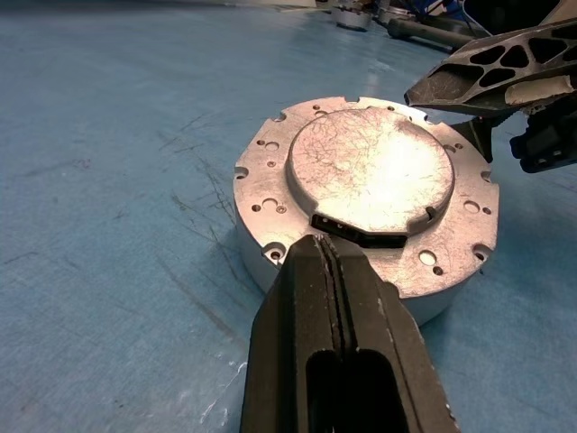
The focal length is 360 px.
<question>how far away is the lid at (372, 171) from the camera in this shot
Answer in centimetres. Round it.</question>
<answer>approximately 12cm</answer>
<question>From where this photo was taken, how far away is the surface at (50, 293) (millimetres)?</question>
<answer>approximately 114mm</answer>
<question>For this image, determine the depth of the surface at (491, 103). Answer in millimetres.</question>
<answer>approximately 140mm</answer>
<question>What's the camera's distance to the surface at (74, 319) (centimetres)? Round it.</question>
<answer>approximately 11cm</answer>
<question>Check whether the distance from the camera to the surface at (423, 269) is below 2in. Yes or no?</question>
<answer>no</answer>
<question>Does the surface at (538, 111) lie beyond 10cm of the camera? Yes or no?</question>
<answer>yes</answer>
